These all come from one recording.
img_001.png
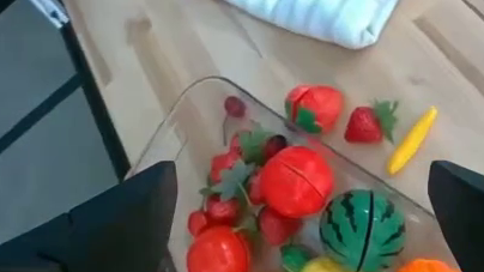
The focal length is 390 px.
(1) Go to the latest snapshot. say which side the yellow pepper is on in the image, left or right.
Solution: right
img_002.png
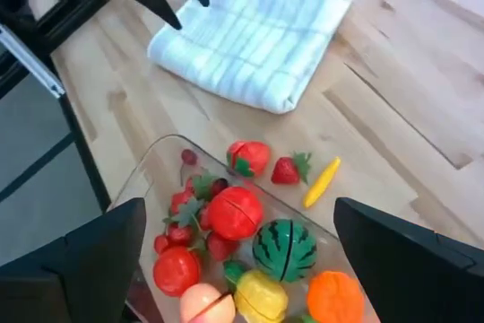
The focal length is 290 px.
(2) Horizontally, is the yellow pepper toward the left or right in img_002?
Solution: right
